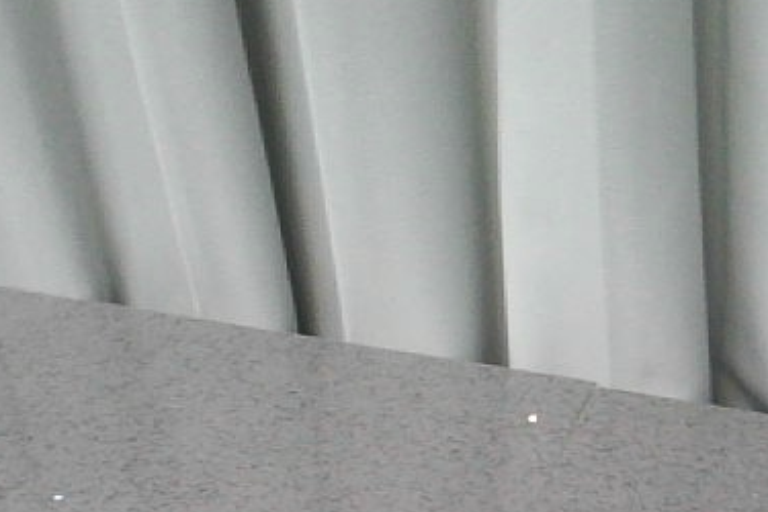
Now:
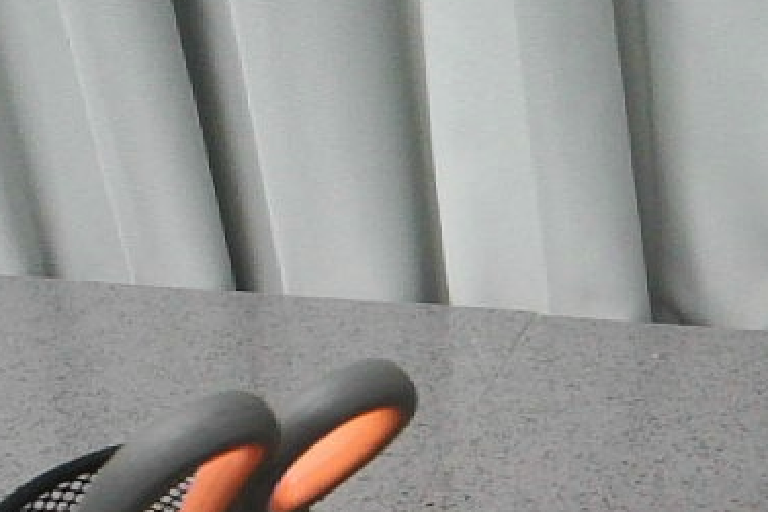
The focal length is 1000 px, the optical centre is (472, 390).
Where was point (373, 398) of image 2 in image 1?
out of view
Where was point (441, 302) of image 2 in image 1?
[501, 362]
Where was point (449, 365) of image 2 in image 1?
[508, 448]
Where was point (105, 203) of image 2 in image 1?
[170, 236]
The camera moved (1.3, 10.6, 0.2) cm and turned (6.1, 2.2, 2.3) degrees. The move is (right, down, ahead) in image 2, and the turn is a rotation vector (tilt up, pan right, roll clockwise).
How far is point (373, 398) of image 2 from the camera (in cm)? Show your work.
Match in image 1: out of view, so can't triangulate
Depth: about 21.1 cm
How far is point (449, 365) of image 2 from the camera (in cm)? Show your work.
Match in image 1: (508, 448)
Lens distortion: small
Corrected for the turn = (508, 448) rotated by (-6.1, -2.2, -2.3) degrees = (474, 555)
Shift in y = 555 - 365 = 190 px
Pixels from centre = 555 - 390 = 165 px
Depth = (focal length * move down - pixels from centre * move ahead) / shift = (1000 * 10.6 - 165 * 0.2) / 190 = (10600 - 33) / 190 = 10567 / 190 = 55.6 cm
